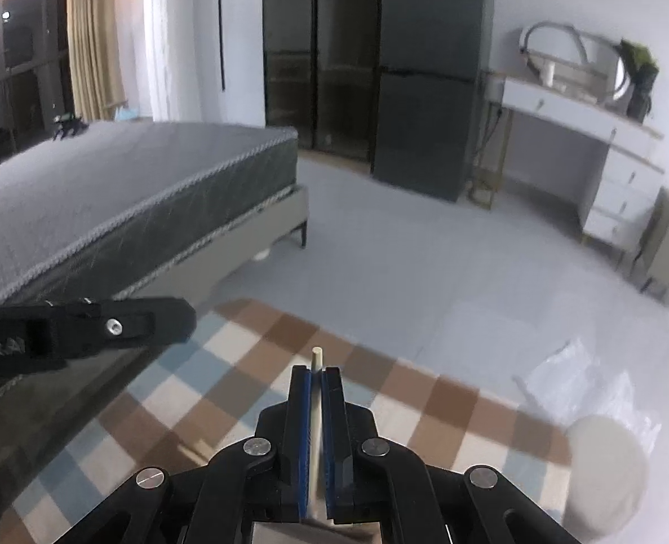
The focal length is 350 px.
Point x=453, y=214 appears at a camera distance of 164 cm.
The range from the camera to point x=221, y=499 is 6 cm.
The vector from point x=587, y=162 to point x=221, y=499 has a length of 231 cm.
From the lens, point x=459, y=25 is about 119 cm away.
